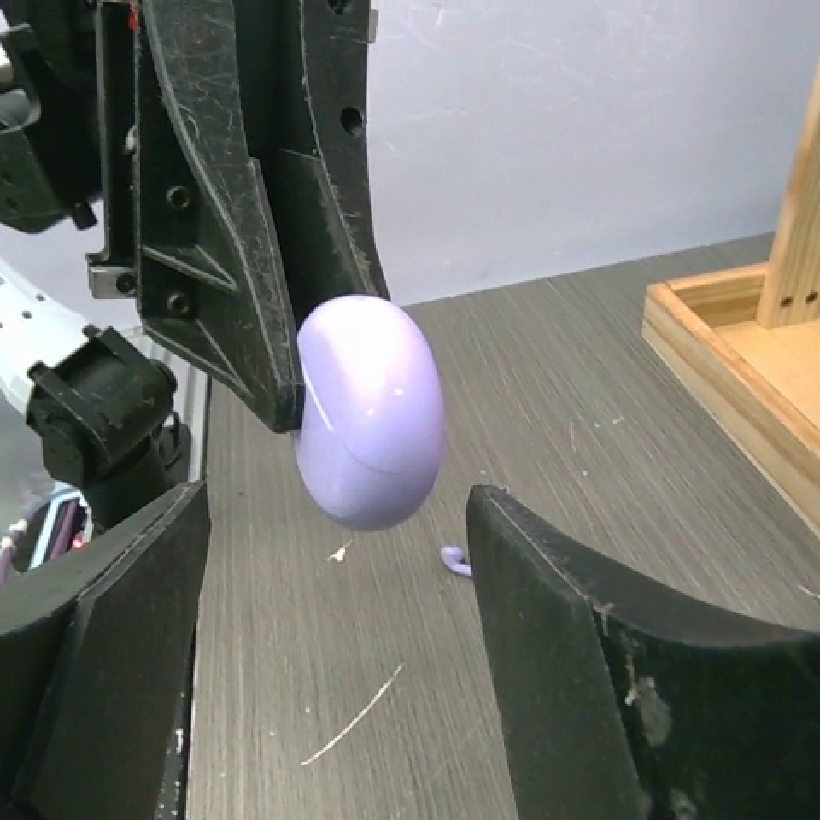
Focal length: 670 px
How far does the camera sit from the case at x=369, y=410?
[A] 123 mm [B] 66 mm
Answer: [A]
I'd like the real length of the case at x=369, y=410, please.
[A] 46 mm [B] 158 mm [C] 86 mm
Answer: [A]
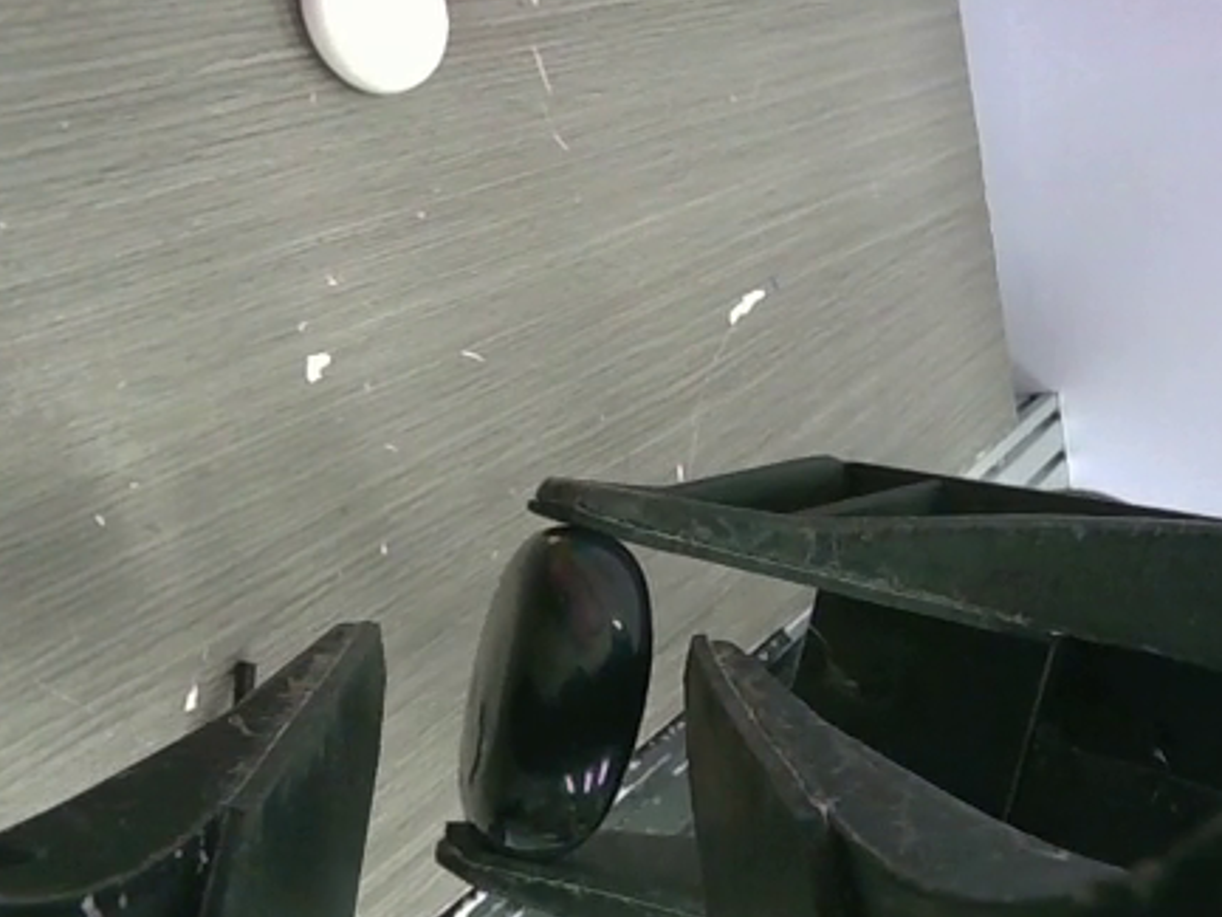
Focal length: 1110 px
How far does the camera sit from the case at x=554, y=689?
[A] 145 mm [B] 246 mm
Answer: [A]
